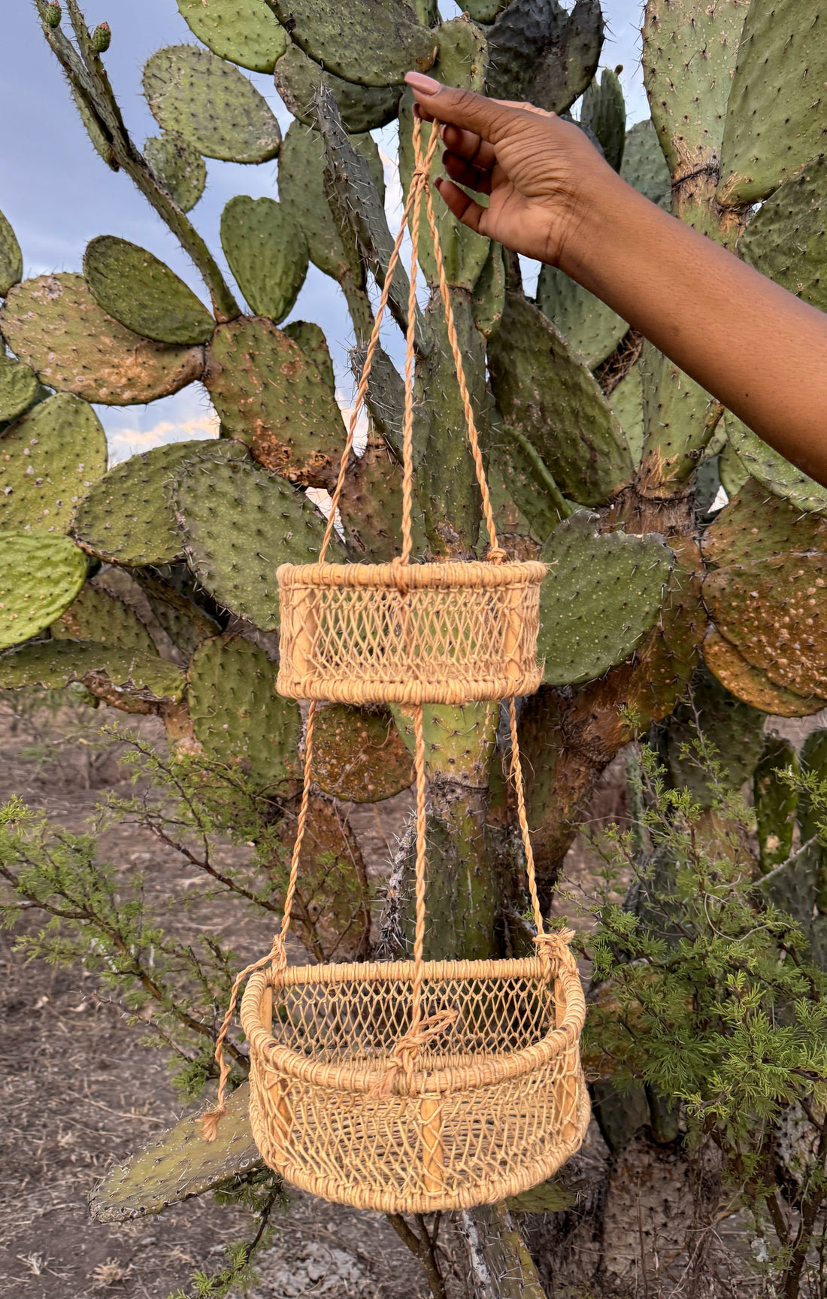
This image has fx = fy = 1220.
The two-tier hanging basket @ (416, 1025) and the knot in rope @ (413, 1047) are 2.3 cm apart.
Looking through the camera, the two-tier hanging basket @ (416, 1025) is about 85.1 cm away.
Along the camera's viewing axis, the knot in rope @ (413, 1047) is 83.0 cm out.
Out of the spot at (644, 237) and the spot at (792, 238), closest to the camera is the spot at (644, 237).
